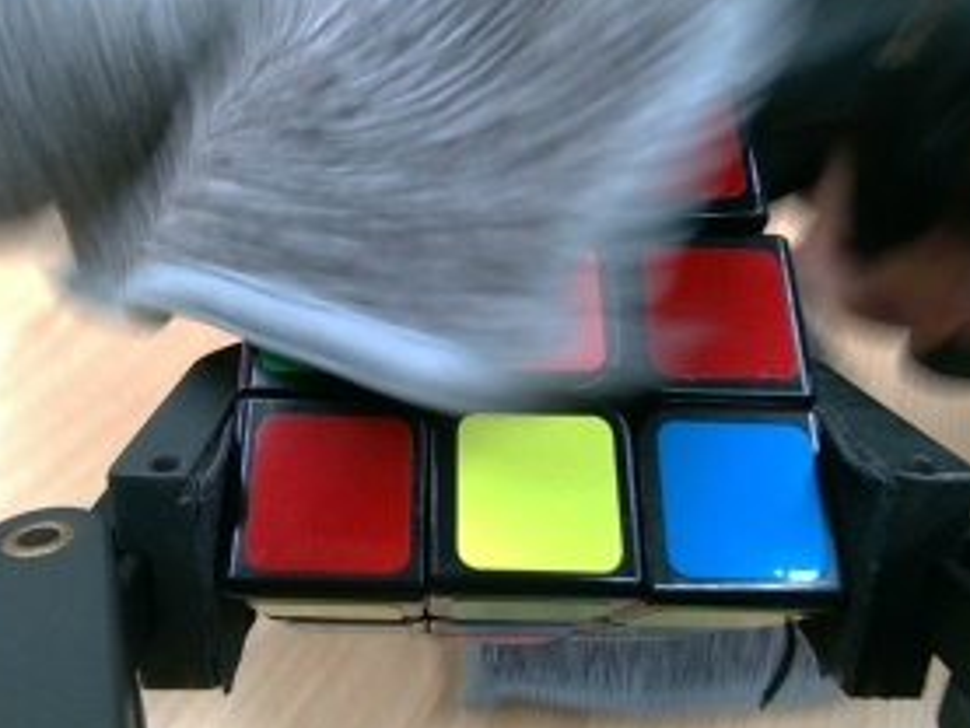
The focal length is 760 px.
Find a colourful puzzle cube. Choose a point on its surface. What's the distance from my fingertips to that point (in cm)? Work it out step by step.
Where the fingertips would meet: at (490, 395), depth ≈ 11.2 cm
Colourful puzzle cube: at (523, 488), depth ≈ 8.2 cm
Ahead = object depth - fingertip depth = 8.2 - 11.2 = -3.0 cm
Right of the fingertips ≈ 0.1 cm
Down from the fingertips ≈ 1.0 cm
Total distance = √(ahead² + right² + down²) = √((-3.0)² + 0.1² + 1.0²) = 3.2 cm
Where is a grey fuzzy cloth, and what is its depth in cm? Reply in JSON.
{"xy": [383, 155], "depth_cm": 8.1}
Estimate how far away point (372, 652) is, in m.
0.197
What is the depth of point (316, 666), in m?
0.193
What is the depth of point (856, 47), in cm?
11.4
